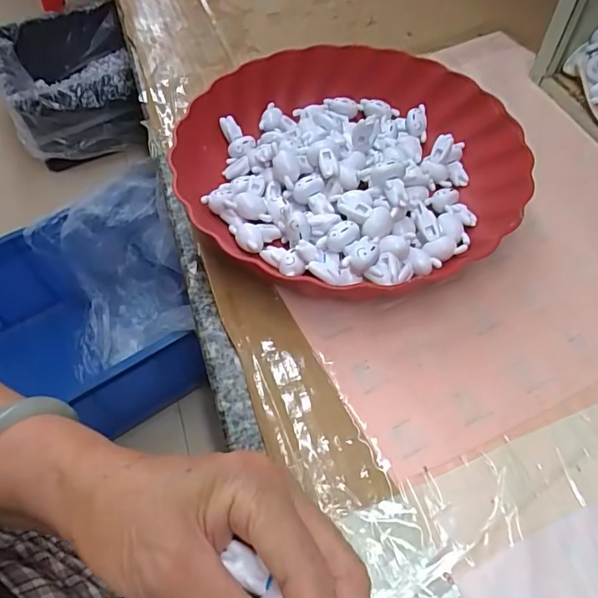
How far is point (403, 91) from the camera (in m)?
0.341
